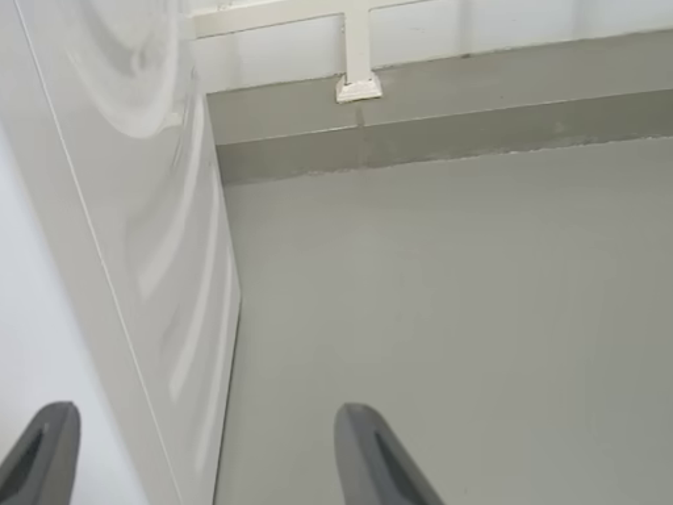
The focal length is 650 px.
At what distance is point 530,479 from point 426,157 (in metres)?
0.551

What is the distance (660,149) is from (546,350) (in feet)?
1.394

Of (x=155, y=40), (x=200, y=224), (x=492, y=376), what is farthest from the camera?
(x=492, y=376)

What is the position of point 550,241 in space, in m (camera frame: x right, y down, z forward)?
(0.235, -0.010, 0.812)

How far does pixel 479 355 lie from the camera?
66.5cm

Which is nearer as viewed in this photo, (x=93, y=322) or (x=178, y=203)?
(x=93, y=322)

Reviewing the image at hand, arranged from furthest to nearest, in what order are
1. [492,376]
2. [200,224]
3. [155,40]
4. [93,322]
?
[492,376] → [200,224] → [155,40] → [93,322]

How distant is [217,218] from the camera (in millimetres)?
630

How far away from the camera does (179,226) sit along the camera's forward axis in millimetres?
474

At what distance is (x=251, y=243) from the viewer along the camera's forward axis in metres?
0.856

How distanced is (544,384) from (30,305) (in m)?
0.490

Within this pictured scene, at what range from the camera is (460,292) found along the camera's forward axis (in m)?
0.748

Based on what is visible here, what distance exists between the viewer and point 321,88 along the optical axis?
3.566 feet

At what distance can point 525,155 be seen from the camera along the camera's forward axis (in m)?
0.979

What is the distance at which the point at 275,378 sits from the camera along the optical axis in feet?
2.138

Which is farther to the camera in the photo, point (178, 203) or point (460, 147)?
point (460, 147)

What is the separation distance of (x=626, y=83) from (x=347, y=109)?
368 millimetres

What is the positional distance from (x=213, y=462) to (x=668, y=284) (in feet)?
1.618

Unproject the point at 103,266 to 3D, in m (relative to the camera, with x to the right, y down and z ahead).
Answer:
(-0.118, 0.006, 0.312)

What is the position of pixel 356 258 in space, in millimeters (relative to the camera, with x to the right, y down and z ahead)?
(20, 8, 816)

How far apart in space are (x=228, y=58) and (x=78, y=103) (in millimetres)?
793

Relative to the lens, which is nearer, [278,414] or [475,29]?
[278,414]

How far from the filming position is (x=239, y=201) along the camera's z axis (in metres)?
0.956
